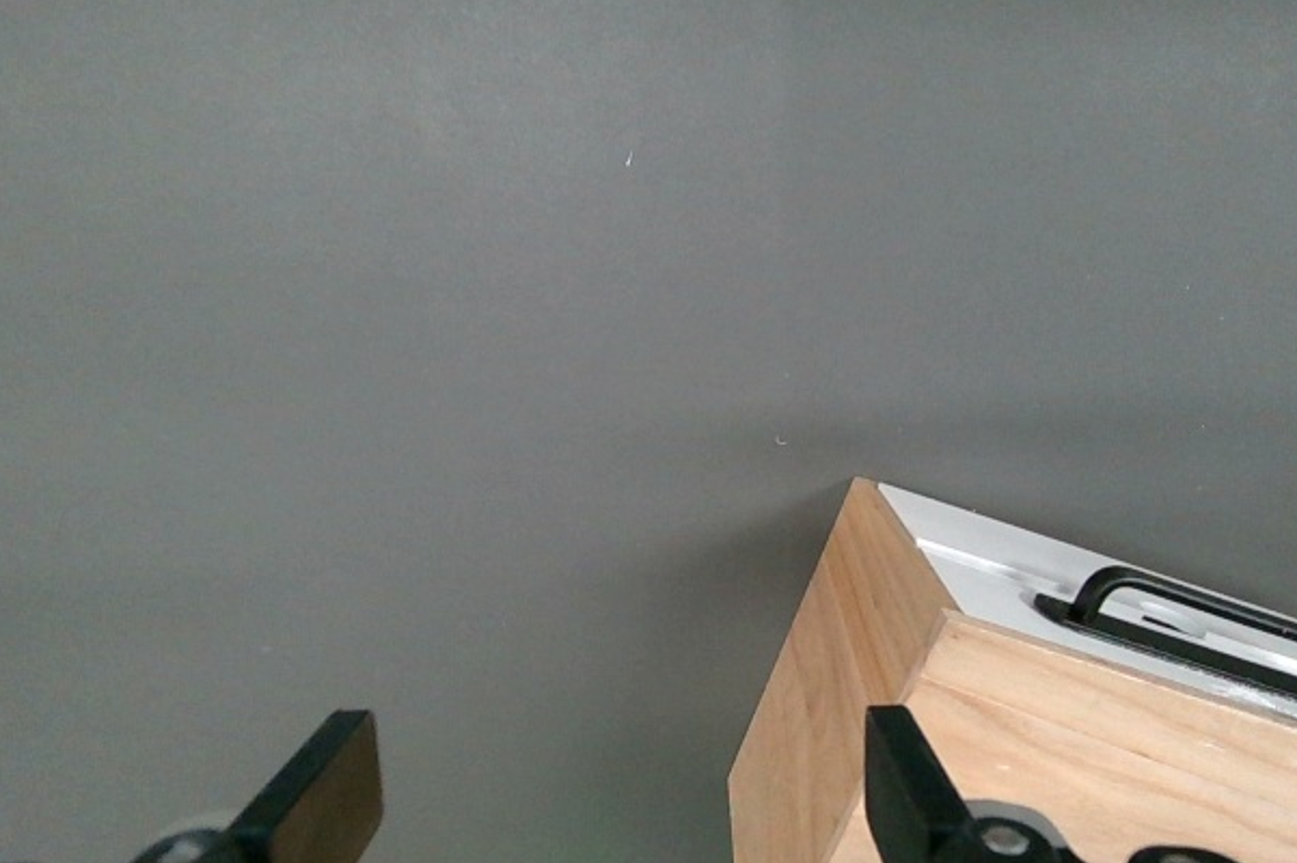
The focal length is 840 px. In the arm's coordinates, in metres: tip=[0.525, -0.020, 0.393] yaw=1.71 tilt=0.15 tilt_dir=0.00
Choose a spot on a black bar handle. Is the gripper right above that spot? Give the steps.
Black bar handle: pixel (1082, 611)
Spot straight below the gripper: (674, 396)
Error right in the picture ≈ 0.207 m
Error up in the picture ≈ -0.084 m
Picture right, in the arm's axes = (cos(yaw), sin(yaw)) = (cos(1.71), sin(1.71)) = (-0.139, 0.990)
Picture up, in the arm's axes = (-sin(yaw), cos(yaw)) = (-0.990, -0.139)
Move = error right · picture right + error up · picture up = 0.207 · (-0.139, 0.990) + (-0.084) · (-0.990, -0.139) = (0.054, 0.217) m
New position = tip + move = (0.525, -0.020) + (0.054, 0.217) = (0.579, 0.197) m
Length of the move = √(0.054² + 0.217²) = 0.224 m
Lined up (within 0.02 m)? 0.224 ≥ 0.02, so no
